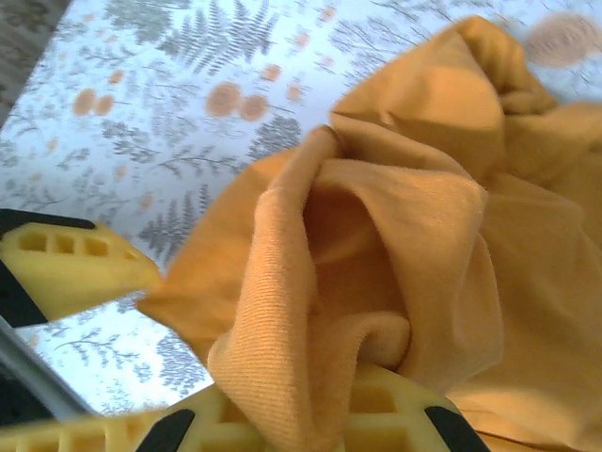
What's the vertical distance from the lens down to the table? The camera is at 27.3 cm.
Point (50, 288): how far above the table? Its height is 15.8 cm.
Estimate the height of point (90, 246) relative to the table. Its height is 15.2 cm.
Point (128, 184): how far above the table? Its height is 0.0 cm.
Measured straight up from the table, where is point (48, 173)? It's 0.0 cm up.
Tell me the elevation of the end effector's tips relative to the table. I'd estimate 18.0 cm.
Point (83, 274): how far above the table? Its height is 15.5 cm.
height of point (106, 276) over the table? It's 14.6 cm up.
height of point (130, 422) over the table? Its height is 16.3 cm.
